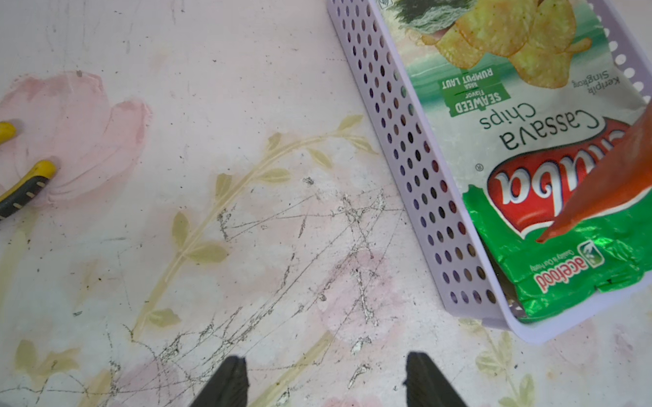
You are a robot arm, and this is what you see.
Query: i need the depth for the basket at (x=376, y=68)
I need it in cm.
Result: 27.3 centimeters.
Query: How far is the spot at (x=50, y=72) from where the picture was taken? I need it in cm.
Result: 26.6 centimeters.
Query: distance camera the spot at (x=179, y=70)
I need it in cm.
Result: 28.9 centimeters.
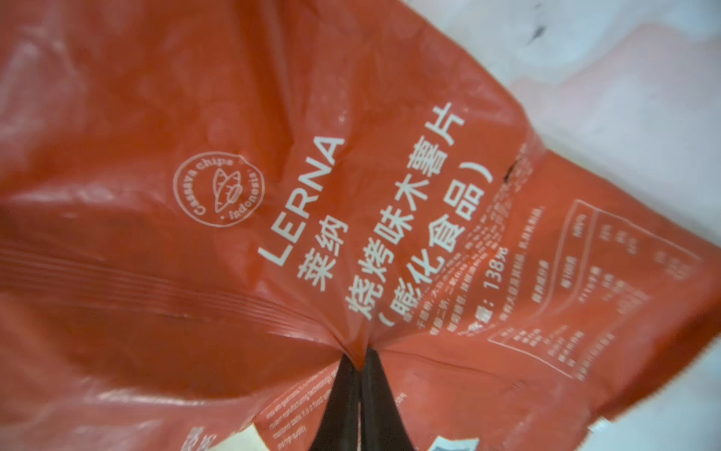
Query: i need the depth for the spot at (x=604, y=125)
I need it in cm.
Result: 10.7 centimeters.
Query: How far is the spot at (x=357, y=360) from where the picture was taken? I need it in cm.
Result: 8.8 centimeters.
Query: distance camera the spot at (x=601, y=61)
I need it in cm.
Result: 10.3 centimeters.
